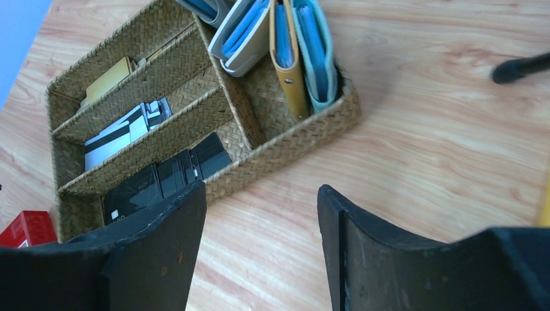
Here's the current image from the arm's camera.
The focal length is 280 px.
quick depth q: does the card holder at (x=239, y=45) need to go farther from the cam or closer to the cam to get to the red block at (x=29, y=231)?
Farther
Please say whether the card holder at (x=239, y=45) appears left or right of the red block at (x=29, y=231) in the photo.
Right
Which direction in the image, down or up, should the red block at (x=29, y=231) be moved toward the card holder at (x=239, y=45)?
Up
